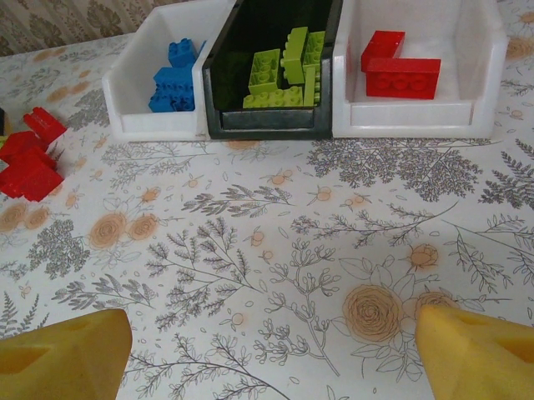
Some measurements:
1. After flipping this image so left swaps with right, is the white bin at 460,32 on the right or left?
Left
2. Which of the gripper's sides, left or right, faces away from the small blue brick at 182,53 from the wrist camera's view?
Right
